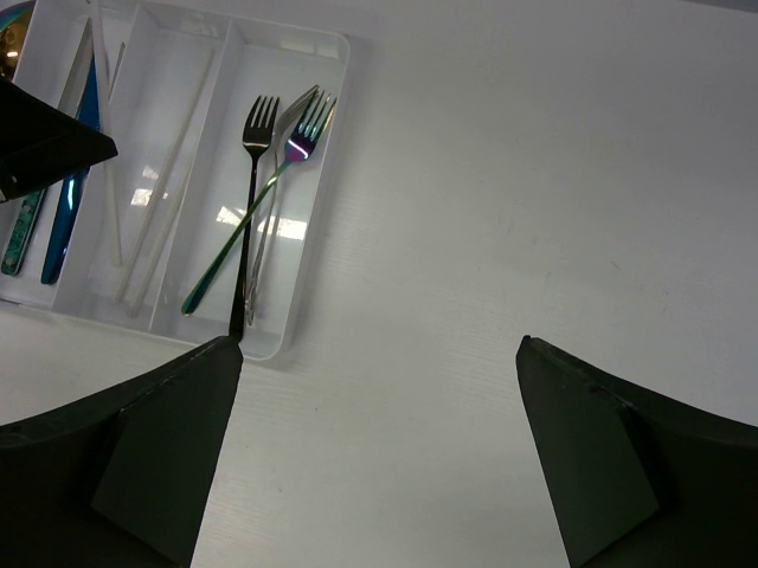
Operator: how far away is the tray @ (321,49) from the camera in this shot
In centimeters, please.
Robot: 39.4
Operator: What lateral correction lines the TCP up with the tray @ (321,49) (centimeters)? Positive means right.
Robot: -4.8
